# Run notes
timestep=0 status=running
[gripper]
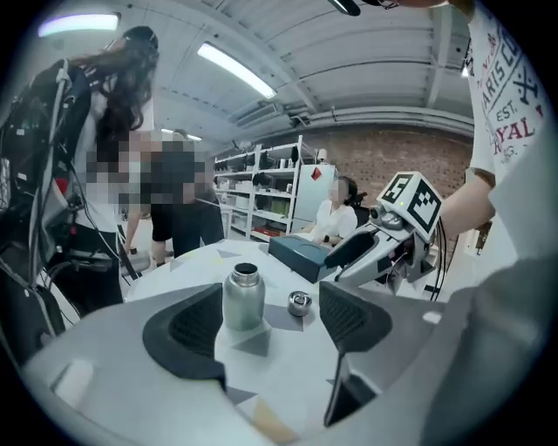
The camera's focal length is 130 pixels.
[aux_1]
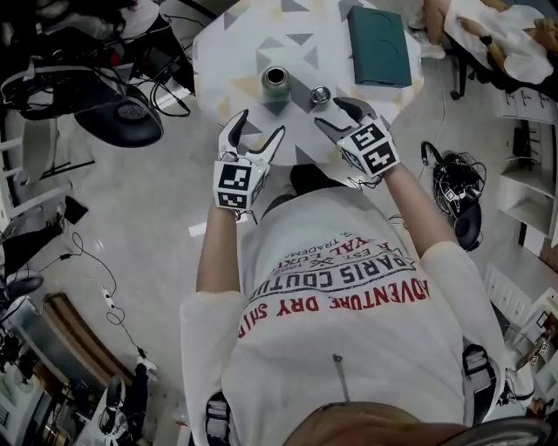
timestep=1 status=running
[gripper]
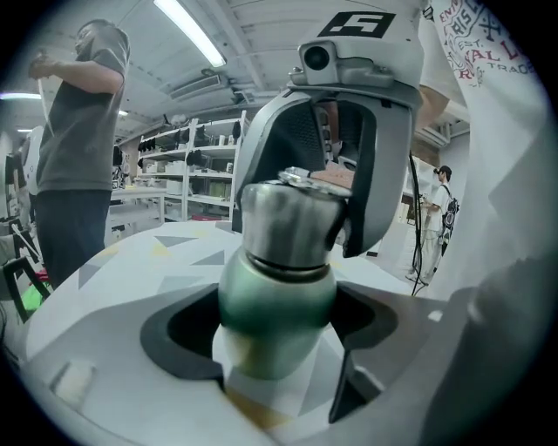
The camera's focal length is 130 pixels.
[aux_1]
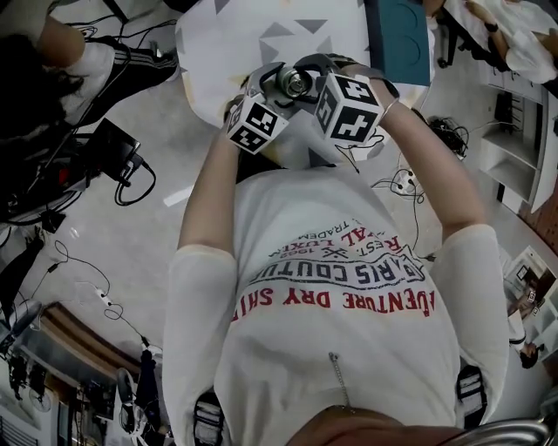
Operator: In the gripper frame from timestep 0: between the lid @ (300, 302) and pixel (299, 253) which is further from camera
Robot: Pixel (299, 253).
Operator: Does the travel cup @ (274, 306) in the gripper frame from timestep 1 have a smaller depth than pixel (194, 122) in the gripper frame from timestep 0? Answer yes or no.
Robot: Yes.
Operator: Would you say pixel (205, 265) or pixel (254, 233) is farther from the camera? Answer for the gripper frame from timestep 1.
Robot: Pixel (205, 265).
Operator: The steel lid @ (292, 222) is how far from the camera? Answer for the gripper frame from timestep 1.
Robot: Approximately 0.07m.
